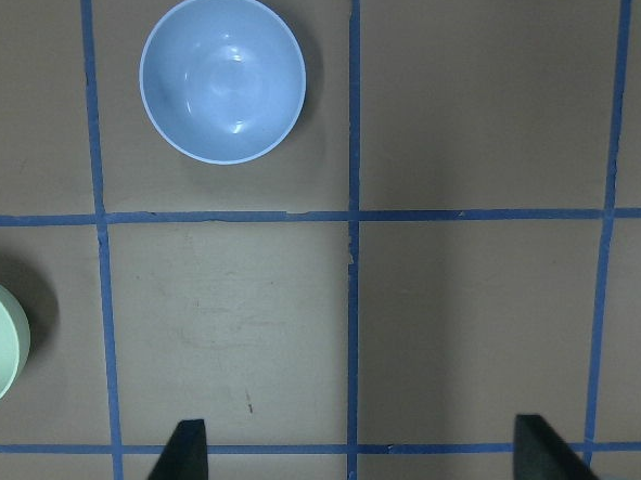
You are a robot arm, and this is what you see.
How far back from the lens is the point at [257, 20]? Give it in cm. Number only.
41.7
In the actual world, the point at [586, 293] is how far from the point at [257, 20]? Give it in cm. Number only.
39.4
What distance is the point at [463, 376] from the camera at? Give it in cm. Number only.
50.1
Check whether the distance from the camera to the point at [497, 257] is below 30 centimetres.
no
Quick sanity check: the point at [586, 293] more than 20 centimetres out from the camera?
yes
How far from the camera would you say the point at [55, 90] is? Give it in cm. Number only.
46.6
